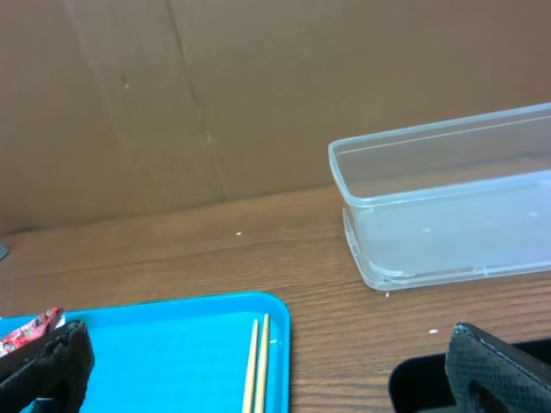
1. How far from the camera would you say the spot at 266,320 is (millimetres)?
361
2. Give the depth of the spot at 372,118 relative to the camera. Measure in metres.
0.581
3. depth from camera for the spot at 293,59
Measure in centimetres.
54.4
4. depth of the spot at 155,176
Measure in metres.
0.641
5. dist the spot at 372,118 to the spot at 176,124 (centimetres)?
31.1
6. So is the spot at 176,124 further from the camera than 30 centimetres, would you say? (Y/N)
Y
